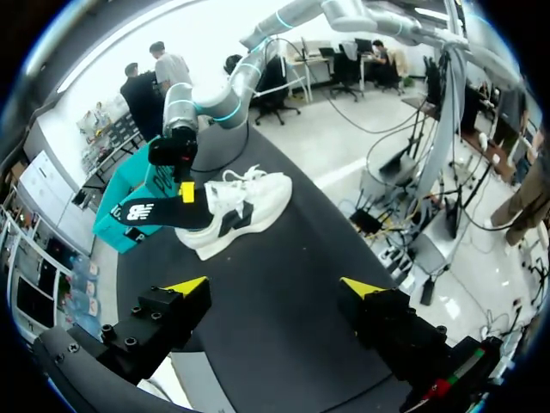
What depth would a depth sensor at the camera report for point (312, 160) in centimetres? Digits only.
Answer:
173
For this photo, is point (359, 144) or point (175, 255) closer to the camera?
Answer:
point (175, 255)
Does point (213, 218) lie beyond 51 centimetres of the camera? (Y/N)
Answer:
N
Depth of point (132, 234) from the viewer in centimetres? Digits only.
Answer:
44
